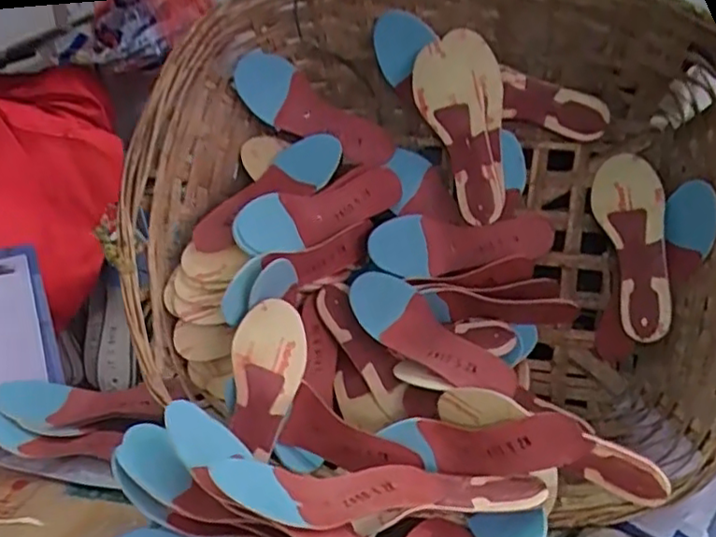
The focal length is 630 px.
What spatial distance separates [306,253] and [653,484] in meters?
0.390

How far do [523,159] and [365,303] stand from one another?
0.234 metres

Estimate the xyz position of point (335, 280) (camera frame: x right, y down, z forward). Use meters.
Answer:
(-0.026, 0.013, 0.725)

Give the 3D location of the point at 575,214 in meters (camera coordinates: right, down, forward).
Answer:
(0.240, -0.059, 0.697)

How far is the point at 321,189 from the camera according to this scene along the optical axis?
0.689m

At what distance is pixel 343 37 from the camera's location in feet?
2.112

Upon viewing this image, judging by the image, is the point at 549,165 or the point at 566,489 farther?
the point at 549,165

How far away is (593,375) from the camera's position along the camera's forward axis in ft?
2.304

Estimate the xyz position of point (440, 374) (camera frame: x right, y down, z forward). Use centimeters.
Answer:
(8.4, 10.8, 64.3)

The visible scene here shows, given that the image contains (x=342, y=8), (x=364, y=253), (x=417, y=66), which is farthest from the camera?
(x=364, y=253)

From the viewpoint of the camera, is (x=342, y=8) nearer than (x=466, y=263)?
Yes

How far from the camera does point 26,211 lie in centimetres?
89.3

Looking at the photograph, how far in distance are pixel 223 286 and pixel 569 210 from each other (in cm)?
38.5

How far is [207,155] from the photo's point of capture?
0.704 metres

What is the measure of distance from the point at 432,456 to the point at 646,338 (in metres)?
0.252

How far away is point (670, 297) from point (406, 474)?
324mm

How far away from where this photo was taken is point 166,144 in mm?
614

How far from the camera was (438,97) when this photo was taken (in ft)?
2.153

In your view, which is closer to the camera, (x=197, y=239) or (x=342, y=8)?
(x=342, y=8)

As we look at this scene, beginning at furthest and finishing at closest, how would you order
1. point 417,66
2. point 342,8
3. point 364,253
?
point 364,253 → point 417,66 → point 342,8

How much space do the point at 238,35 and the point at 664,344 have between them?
20.97 inches

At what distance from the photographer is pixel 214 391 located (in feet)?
2.227

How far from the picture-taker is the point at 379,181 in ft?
2.313
